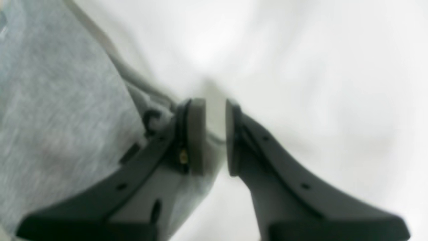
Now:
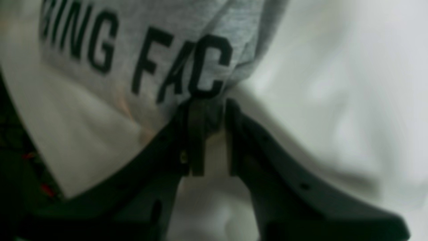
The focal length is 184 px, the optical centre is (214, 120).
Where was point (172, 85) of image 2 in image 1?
moved
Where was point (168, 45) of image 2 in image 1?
moved
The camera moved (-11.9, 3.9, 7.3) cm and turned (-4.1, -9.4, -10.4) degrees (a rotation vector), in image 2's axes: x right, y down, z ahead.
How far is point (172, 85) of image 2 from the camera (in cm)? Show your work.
In image 1: it moved, so can't triangulate
Depth ≈ 12.6 cm
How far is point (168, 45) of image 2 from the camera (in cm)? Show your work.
In image 1: it moved, so can't triangulate
Depth ≈ 12.2 cm
